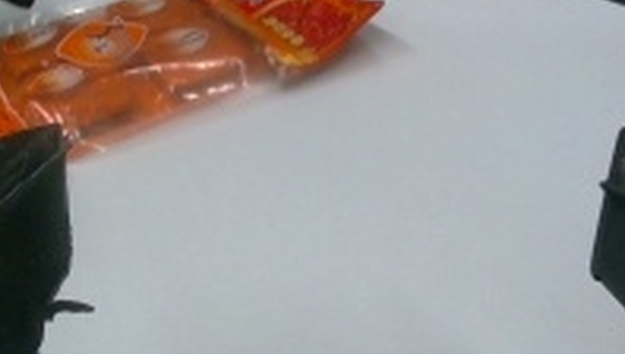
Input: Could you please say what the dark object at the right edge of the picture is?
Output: A black gripper finger
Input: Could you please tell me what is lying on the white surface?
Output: Shiny orange and red plastic packaging is lying on the white surface.
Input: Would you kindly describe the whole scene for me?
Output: Shiny orange and red plastic packaging lies on a plain white surface, towards the upper left. Dark gripper fingers show at the left and right edges. The rest of the surface is mostly empty.
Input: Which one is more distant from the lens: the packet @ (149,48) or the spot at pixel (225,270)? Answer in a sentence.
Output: I'd go with the packet @ (149,48).
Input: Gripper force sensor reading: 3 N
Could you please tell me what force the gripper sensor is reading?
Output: 3 N
